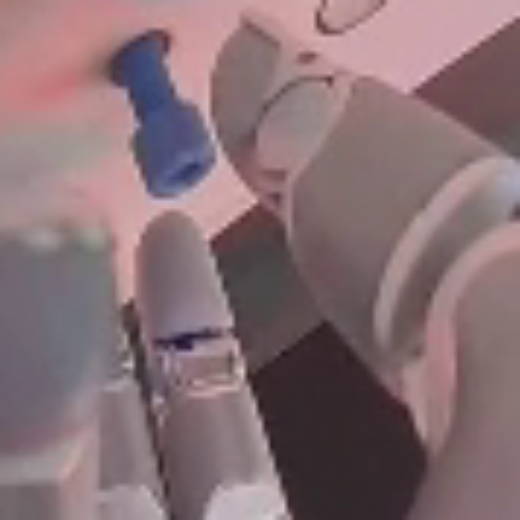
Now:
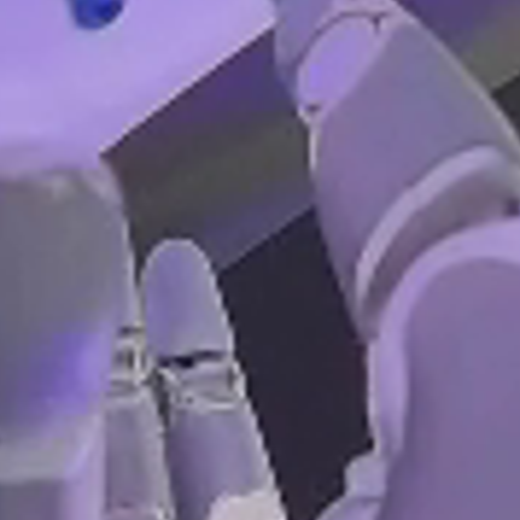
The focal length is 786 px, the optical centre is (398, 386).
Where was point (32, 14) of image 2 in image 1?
[79, 164]
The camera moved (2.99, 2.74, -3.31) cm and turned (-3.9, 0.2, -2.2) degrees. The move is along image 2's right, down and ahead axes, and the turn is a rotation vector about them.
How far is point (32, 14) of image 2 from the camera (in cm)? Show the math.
Same point in image 1: (79, 164)
Lens distortion: too large to triangulate
Depth ≈ 17.9 cm
